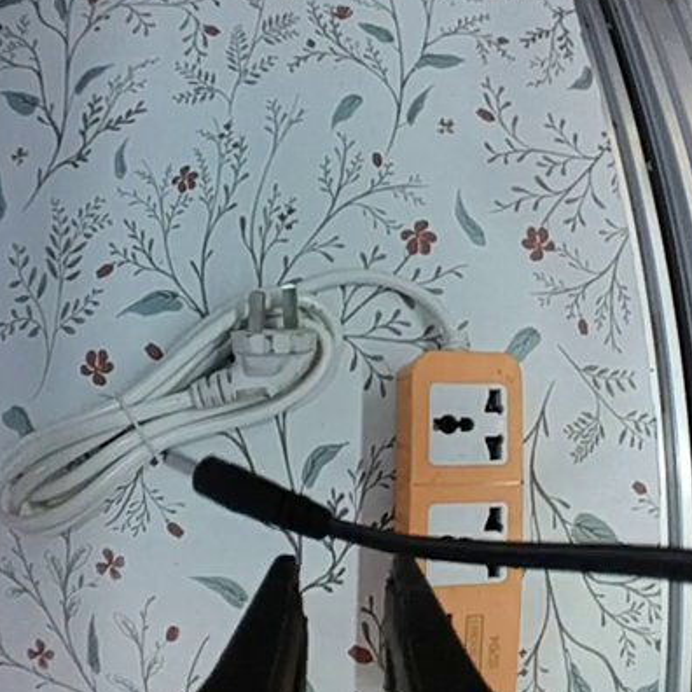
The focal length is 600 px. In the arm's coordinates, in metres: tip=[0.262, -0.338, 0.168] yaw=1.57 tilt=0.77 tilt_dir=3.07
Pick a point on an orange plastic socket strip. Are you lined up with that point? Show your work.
Orange plastic socket strip: pixel (463, 449)
Where the gripper would land if lowered straight down: (321, 516)
Offset right in the image ≈ 0.056 m
Offset up in the image ≈ 0.028 m
Image right, in the arm's axes = (cos(yaw), sin(yaw)) = (cos(1.57), sin(1.57)) = (0.001, 1.000)
Image up, in the arm's axes = (-sin(yaw), cos(yaw)) = (-1.000, 0.001)
Move = offset right × image right + offset up × image up = 0.056 × (0.001, 1.000) + 0.028 × (-1.000, 0.001) = (-0.028, 0.056) m
Target = tip + move = (0.262, -0.338) + (-0.028, 0.056) = (0.234, -0.282) m
Distance to move = √((-0.028)² + 0.056²) = 0.063 m
Lined up (within 0.02 m)? 0.063 ≥ 0.02, so no
